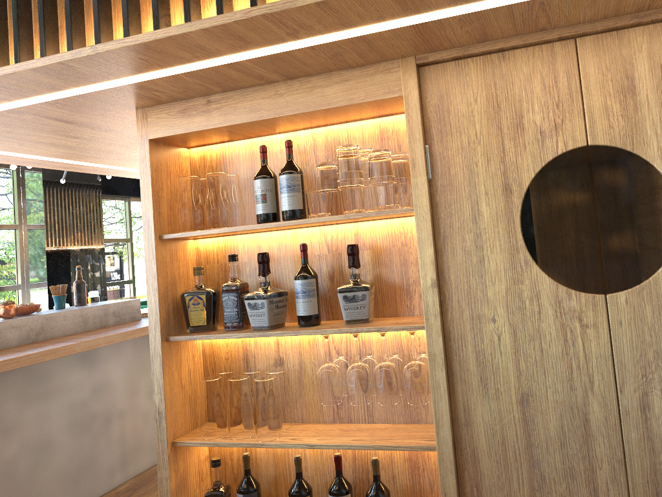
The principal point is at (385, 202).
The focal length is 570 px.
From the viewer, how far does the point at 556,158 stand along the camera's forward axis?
1.75 meters

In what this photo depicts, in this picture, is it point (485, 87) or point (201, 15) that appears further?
point (485, 87)

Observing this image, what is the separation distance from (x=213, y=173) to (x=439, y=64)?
918mm

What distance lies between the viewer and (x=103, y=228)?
869 centimetres

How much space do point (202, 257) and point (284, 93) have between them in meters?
0.81

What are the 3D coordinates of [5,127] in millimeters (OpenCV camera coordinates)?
(-1514, -297, 2284)

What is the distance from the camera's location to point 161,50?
1.61 m

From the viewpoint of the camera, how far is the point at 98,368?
3.74m

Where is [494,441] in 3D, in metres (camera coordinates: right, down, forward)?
(0.33, 0.73, 1.76)

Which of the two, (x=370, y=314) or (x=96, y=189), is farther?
(x=96, y=189)

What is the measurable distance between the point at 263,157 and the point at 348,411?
3.26ft

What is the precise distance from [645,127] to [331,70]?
100 cm

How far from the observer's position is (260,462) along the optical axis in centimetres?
224

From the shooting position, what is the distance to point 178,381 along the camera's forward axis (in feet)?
7.17

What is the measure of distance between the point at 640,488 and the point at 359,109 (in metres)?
1.45

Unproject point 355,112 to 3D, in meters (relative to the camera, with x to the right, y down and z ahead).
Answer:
(-0.11, -0.32, 2.05)

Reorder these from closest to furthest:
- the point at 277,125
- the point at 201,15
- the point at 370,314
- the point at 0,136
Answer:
the point at 201,15
the point at 370,314
the point at 277,125
the point at 0,136

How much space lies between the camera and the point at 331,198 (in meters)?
2.19

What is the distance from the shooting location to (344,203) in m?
2.00

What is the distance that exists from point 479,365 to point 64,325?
9.42ft

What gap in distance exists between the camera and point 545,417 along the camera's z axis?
1.72 m

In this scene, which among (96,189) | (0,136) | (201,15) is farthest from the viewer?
(96,189)

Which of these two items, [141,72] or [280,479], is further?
[280,479]
